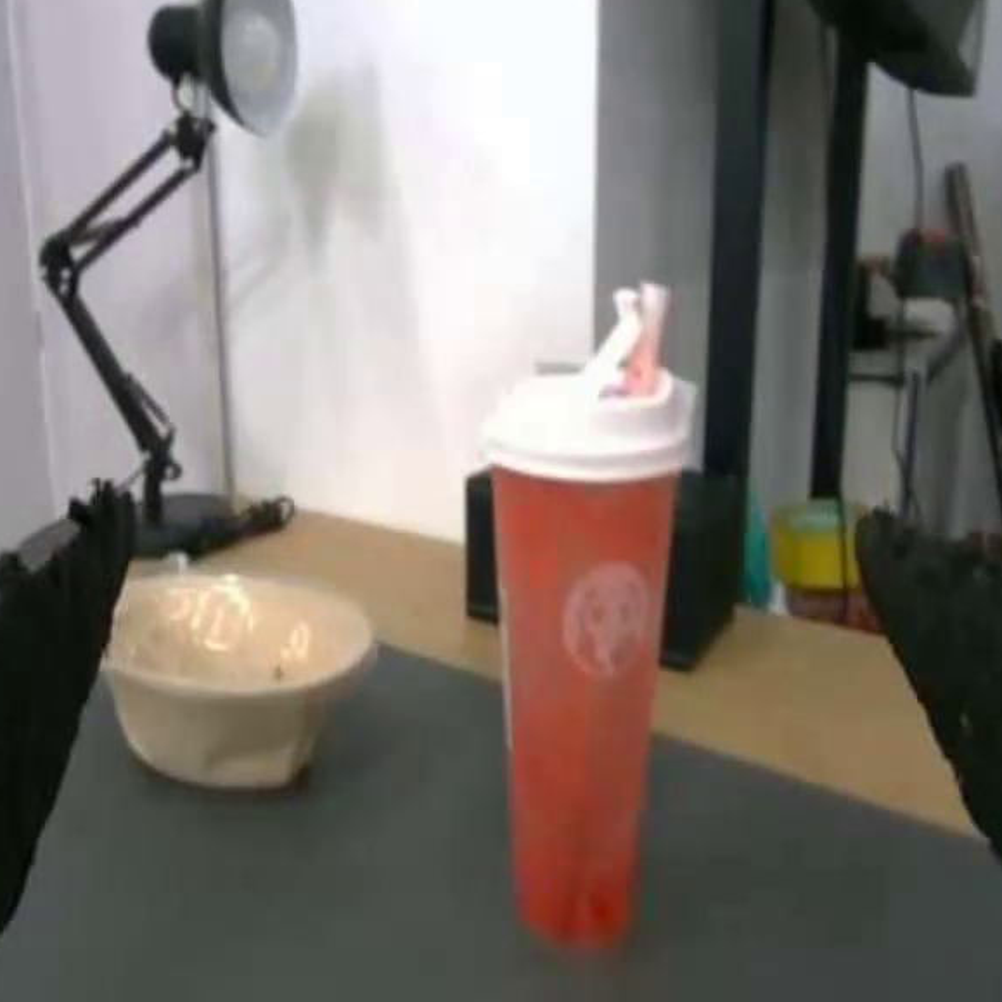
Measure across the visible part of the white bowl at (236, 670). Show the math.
Real size ~ 13.5 cm
Edges: (222, 786), (249, 576)
Size in the image = sqrt((249 - 222)**2 + (786 - 576)**2) = 212 px
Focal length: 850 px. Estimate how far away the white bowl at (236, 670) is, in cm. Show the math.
Depth = focal length * real size / size in the image = 850 * 13.5 / 212 = 54.1 cm
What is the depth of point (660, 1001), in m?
0.363
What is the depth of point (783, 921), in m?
0.396
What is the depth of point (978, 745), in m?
0.097
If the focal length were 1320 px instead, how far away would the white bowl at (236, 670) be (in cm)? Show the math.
Depth = focal length * real size / size in the image = 1320 * 13.5 / 212 = 84.1 cm
